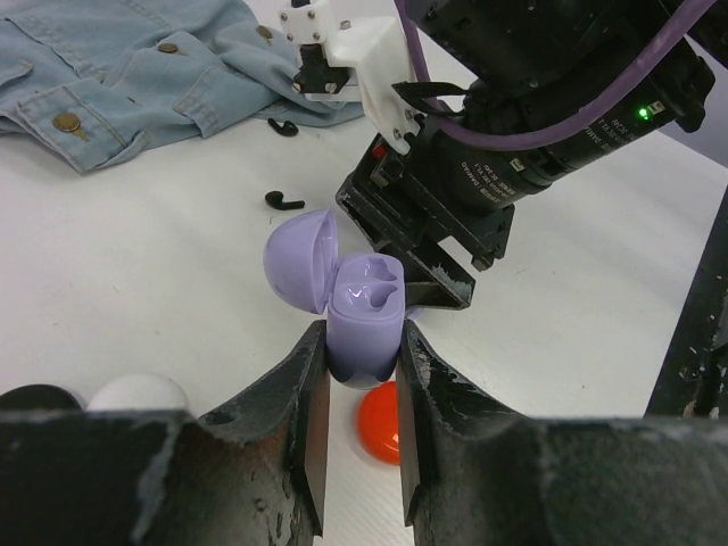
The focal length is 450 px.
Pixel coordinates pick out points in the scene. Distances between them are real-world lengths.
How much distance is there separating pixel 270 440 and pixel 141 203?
33.7cm

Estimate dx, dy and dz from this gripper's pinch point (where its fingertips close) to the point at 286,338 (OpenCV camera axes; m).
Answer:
(-0.054, 0.025, 0.144)

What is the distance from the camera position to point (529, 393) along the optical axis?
305mm

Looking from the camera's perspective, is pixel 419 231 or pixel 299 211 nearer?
pixel 419 231

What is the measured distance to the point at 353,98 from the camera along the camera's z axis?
225 mm

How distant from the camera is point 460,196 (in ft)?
0.772

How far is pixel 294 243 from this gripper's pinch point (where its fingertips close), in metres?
0.049

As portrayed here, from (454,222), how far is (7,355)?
264 mm

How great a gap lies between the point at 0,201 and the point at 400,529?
348mm

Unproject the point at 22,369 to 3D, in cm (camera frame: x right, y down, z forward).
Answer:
(-19.8, 5.5, 24.9)

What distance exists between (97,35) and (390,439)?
45.4cm

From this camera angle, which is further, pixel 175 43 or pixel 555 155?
pixel 175 43

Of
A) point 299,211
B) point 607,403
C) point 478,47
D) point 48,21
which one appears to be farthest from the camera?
point 48,21

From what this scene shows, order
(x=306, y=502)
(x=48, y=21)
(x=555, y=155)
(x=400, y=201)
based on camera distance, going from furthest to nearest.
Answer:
(x=48, y=21), (x=400, y=201), (x=555, y=155), (x=306, y=502)

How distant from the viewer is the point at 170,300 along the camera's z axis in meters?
0.294

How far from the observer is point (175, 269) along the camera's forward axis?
1.016 feet

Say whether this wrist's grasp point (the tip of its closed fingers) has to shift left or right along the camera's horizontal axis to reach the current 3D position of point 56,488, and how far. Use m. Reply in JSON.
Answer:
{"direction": "left", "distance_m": 0.020}

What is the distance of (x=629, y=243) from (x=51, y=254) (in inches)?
19.14

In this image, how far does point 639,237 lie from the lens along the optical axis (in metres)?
0.438

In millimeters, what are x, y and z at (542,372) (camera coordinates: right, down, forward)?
(123, 72, 318)

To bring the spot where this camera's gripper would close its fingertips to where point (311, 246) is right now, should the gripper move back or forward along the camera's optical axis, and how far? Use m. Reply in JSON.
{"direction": "back", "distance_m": 0.039}

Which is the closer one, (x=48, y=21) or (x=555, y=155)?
(x=555, y=155)

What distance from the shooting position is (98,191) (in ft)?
1.108

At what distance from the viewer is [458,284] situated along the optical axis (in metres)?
0.259

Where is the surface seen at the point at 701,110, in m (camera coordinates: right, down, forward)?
(0.137, -0.067, 0.182)

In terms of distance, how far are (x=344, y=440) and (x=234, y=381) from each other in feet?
0.246

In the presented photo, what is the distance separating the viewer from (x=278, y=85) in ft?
1.339
